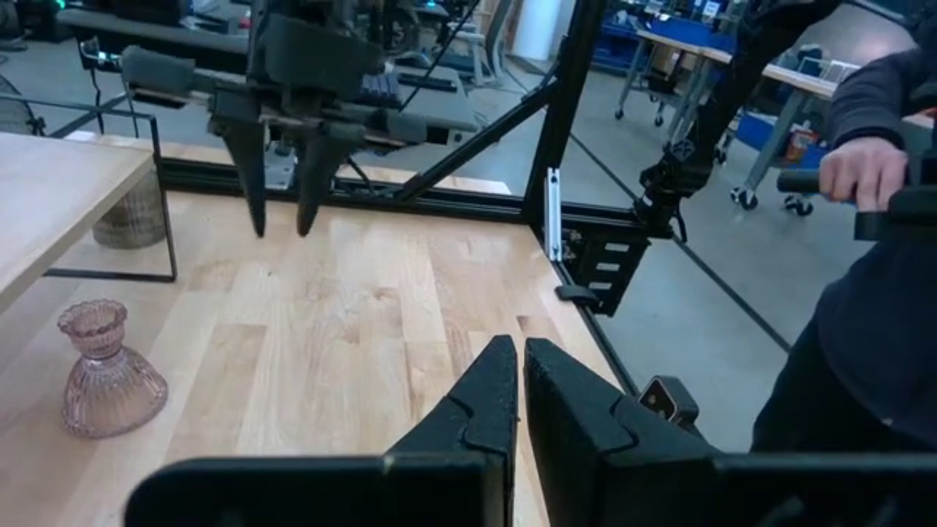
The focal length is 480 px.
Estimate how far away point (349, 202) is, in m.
0.735
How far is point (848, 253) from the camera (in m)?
3.532
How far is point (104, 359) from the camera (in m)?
0.344
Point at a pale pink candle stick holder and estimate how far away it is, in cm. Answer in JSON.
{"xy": [107, 372], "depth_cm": 34.7}
